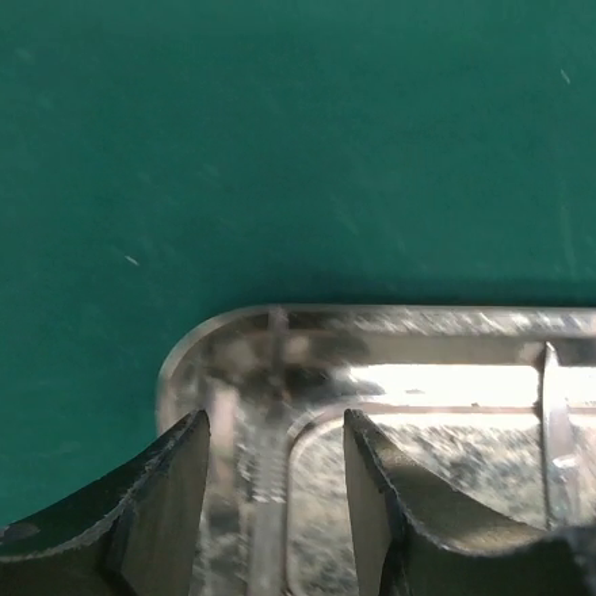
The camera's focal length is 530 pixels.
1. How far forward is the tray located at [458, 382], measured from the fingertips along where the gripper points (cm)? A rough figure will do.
2 cm
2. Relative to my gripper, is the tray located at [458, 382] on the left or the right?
right
